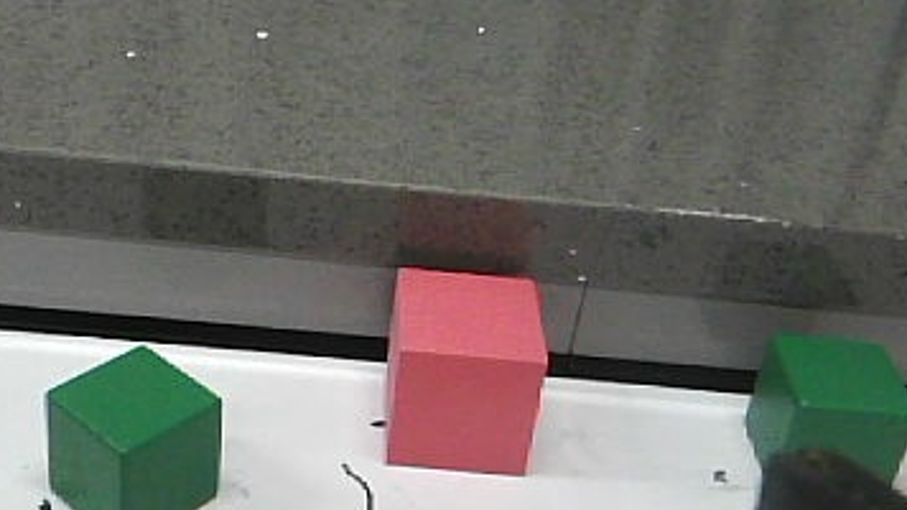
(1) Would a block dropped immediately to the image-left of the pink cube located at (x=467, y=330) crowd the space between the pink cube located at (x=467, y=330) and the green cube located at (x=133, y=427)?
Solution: yes
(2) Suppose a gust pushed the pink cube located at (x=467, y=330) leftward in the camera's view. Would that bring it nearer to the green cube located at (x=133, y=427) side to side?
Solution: yes
